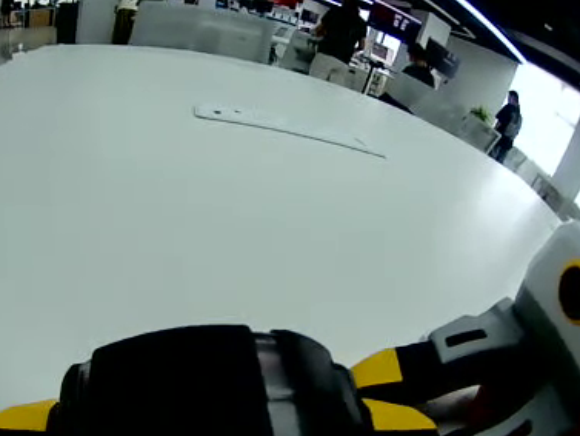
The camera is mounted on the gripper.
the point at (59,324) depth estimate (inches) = 5
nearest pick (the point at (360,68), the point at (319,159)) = point at (319,159)
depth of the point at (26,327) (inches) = 4
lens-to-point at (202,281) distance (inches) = 7
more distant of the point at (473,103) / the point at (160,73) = point at (473,103)
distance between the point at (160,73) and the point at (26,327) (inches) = 22
